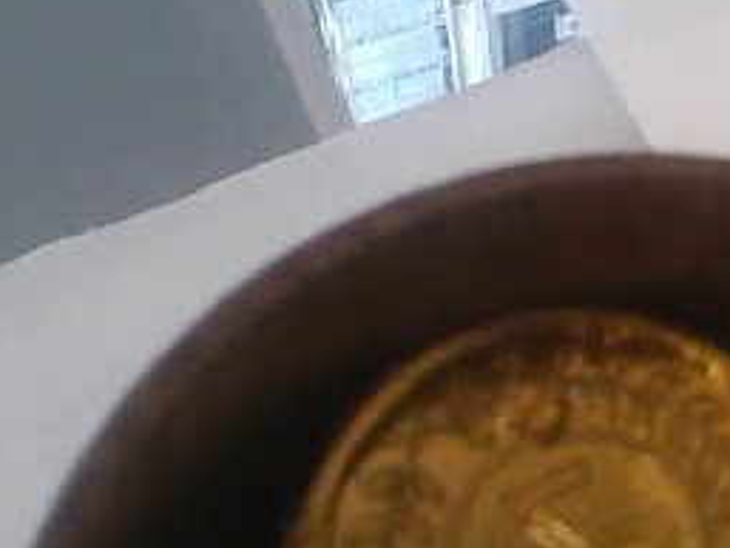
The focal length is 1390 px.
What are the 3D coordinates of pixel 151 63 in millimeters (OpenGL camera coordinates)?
(-186, 187, -1293)

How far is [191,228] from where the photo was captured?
0.745 m

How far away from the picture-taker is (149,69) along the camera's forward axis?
1.293 m

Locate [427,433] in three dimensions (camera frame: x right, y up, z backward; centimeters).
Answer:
(0.4, -1.1, -9.3)

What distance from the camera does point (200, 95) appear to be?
129.3cm

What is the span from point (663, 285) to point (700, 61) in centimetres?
51.1

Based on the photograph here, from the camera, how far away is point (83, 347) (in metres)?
0.710

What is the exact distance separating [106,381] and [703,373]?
621 millimetres

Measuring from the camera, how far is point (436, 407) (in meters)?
0.094

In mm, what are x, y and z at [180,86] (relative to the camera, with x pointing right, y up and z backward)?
(-161, 167, -1292)

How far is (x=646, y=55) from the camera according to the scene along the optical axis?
2.148 ft

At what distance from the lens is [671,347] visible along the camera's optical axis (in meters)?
0.094

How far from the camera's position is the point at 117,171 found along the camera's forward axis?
126.2cm

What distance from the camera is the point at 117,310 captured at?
72.0cm
